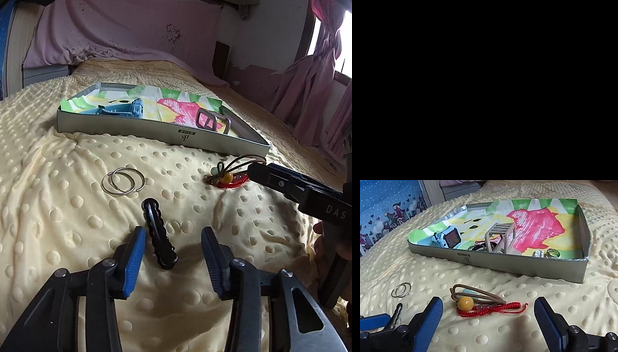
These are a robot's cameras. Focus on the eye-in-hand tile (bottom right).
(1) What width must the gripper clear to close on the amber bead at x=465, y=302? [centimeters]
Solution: 1.8 centimeters
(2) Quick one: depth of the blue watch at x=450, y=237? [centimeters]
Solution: 26.6 centimeters
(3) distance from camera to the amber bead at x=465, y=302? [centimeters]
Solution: 15.4 centimeters
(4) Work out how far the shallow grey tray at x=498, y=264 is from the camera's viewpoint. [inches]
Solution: 7.6 inches
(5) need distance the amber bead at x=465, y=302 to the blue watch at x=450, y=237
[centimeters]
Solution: 14.9 centimeters
